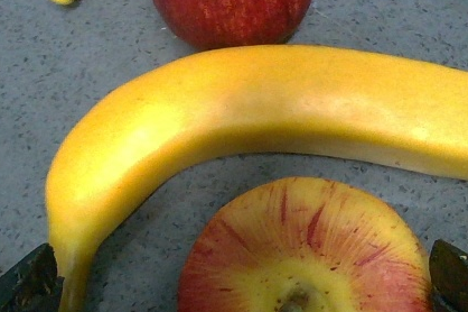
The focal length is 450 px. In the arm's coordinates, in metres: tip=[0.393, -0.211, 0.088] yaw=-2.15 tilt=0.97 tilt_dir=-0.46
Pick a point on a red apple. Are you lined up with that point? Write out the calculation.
Red apple: at (312, 299)
Going straight down, the gripper lands at: (235, 259)
Error right in the picture ≈ 0.017 m
Error up in the picture ≈ -0.010 m
Picture right, in the arm's axes = (cos(yaw), sin(yaw)) = (cos(-2.15), sin(-2.15)) = (-0.547, -0.837)
Picture up, in the arm's axes = (-sin(yaw), cos(yaw)) = (0.837, -0.547)
Move = error right × picture right + error up × picture up = 0.017 × (-0.547, -0.837) + (-0.010) × (0.837, -0.547) = (-0.018, -0.009) m
Target = tip + move = (0.393, -0.211) + (-0.018, -0.009) = (0.375, -0.220) m
Distance to move = √((-0.018)² + (-0.009)²) = 0.02012 m
Lined up (within 0.02 m)? 0.02012 ≥ 0.02, so no
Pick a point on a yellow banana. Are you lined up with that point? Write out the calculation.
Yellow banana: at (283, 120)
Going straight down, the gripper lands at: (235, 259)
Error right in the picture ≈ 0.015 m
Error up in the picture ≈ 0.050 m
Picture right, in the arm's axes = (cos(yaw), sin(yaw)) = (cos(-2.15), sin(-2.15)) = (-0.547, -0.837)
Picture up, in the arm's axes = (-sin(yaw), cos(yaw)) = (0.837, -0.547)
Move = error right × picture right + error up × picture up = 0.015 × (-0.547, -0.837) + 0.050 × (0.837, -0.547) = (0.034, -0.040) m
Target = tip + move = (0.393, -0.211) + (0.034, -0.040) = (0.427, -0.251) m
Distance to move = √(0.034² + (-0.040)²) = 0.052 m
Lined up (within 0.02 m)? 0.052 ≥ 0.02, so no
